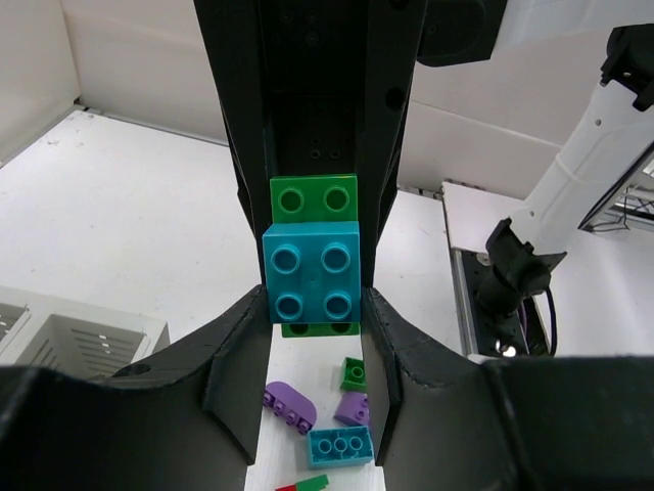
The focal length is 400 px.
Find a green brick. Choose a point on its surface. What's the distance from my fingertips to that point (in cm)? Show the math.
Where the fingertips would meet: at (314, 294), depth ≈ 14.9 cm
Green brick: at (312, 198), depth ≈ 14.6 cm
Forward = object depth - fingertip depth = 14.6 - 14.9 = -0.3 cm
Right of the fingertips ≈ -0.1 cm
Down from the fingertips ≈ -3.5 cm
Distance = √(forward² + right² + down²) = √((-0.3)² + (-0.1)² + (-3.5)²) = 3.5 cm
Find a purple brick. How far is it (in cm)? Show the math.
Position in the image: (287, 403)
Opposite edges: (282, 416), (299, 393)
Size in pixels = √((299 - 282)² + (416 - 393)²) = 29 px
Actual size ≈ 2.9 cm
Depth = focal length × actual size / size in pixels = 400 × 2.9 / 29 = 40.0 cm
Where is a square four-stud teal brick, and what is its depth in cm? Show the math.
Position in the image: (312, 256)
Opposite edges: (310, 222), (313, 322)
Size in pixels = √((313 - 310)² + (322 - 222)²) = 100 px
Actual size ≈ 3.4 cm
Depth = focal length × actual size / size in pixels = 400 × 3.4 / 100 = 13.6 cm
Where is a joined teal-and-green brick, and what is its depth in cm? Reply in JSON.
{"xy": [332, 329], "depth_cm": 14.8}
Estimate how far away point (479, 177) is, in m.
0.810
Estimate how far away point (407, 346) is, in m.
0.089
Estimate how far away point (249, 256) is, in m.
0.570
